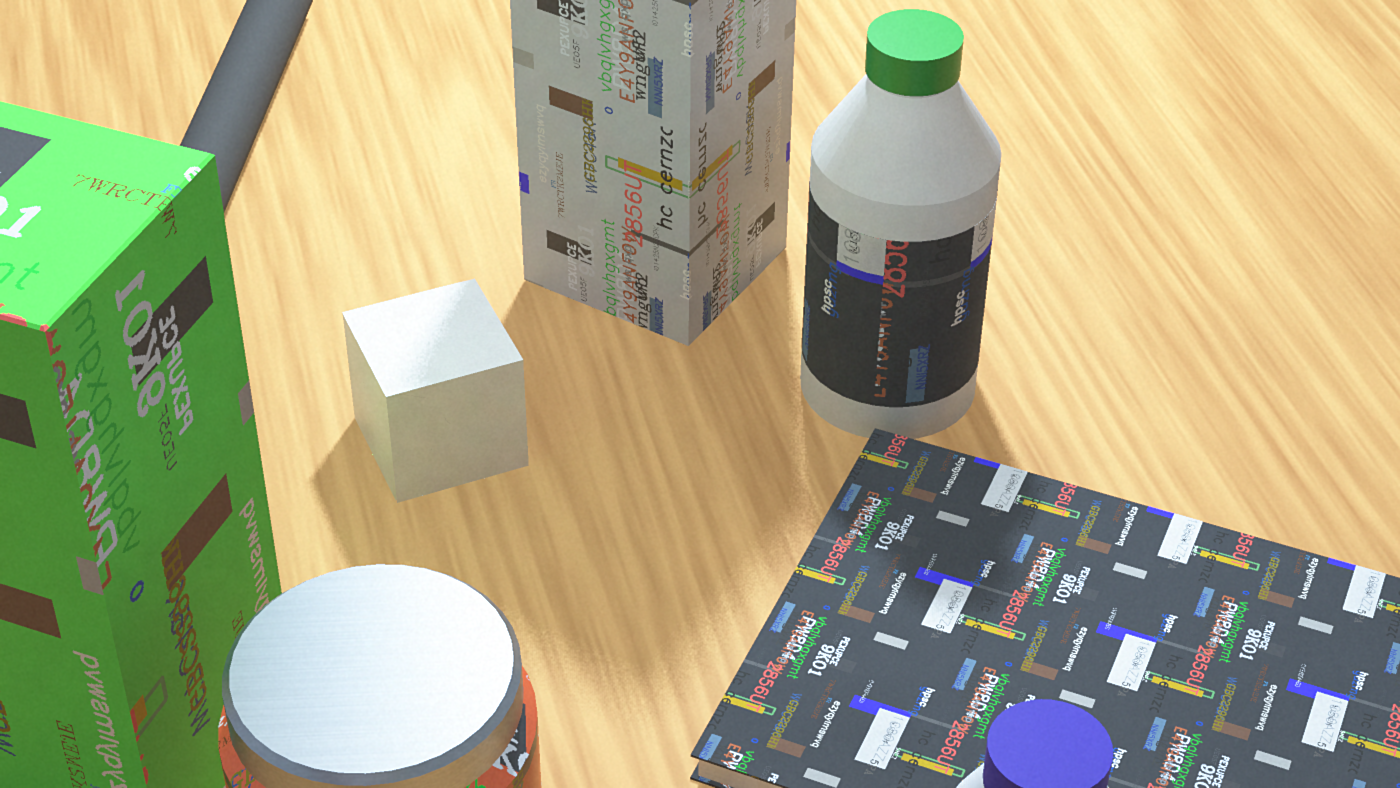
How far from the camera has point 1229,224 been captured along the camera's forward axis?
2.927ft

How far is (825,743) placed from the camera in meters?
0.681

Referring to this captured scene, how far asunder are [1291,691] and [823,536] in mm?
151

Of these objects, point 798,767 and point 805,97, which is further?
point 805,97

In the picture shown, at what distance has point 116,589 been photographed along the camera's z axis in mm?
580

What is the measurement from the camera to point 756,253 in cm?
85.6

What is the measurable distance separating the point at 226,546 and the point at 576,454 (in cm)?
18.2

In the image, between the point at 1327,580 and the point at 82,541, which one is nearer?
the point at 82,541

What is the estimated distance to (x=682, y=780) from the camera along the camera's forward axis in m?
0.684

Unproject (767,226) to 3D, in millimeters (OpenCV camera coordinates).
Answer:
(25, -61, 856)

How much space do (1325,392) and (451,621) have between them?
37.5 cm

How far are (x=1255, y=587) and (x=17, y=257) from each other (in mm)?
391

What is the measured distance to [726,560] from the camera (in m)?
0.753

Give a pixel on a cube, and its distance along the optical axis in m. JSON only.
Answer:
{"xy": [437, 389], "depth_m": 0.749}

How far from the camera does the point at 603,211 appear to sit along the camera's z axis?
32.19 inches

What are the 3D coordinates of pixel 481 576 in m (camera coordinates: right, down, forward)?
(-0.069, 0.058, 0.747)

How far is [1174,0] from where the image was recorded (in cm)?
101.5

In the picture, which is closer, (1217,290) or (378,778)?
(378,778)
